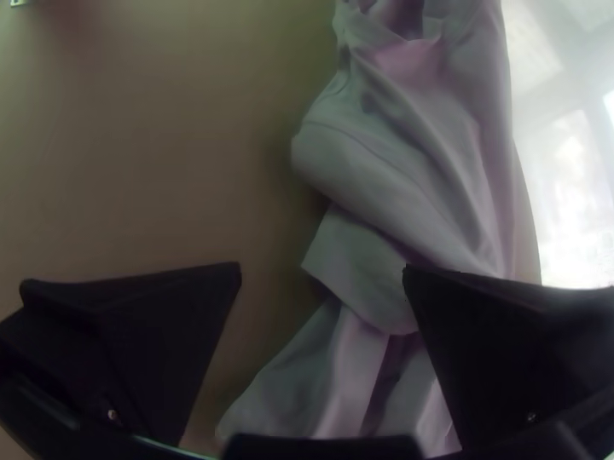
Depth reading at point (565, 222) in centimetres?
~44.4 centimeters
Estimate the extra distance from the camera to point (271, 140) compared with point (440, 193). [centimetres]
~3.8 centimeters
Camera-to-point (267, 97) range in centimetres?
~19.9 centimeters
